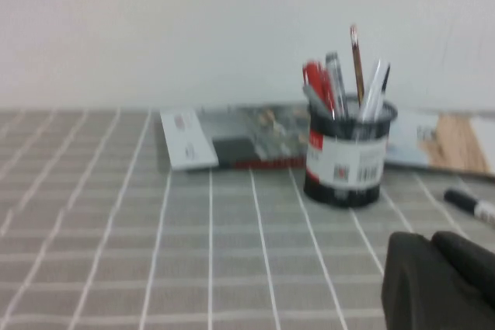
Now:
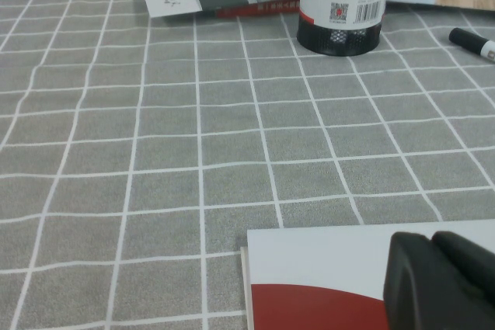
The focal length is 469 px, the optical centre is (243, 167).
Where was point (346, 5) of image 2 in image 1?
[347, 168]
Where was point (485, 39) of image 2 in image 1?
[477, 200]
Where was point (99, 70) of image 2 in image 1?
[121, 214]
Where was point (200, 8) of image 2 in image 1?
[217, 163]
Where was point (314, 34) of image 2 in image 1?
[319, 189]
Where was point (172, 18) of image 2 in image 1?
[192, 170]
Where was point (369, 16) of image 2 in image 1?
[369, 178]
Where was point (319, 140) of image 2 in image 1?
[325, 292]
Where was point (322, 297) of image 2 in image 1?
out of view
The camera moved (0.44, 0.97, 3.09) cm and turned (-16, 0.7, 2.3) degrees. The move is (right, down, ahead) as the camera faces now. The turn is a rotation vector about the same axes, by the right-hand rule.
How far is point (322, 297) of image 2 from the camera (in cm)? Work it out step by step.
In image 1: out of view, so can't triangulate
Depth ~ 24.8 cm
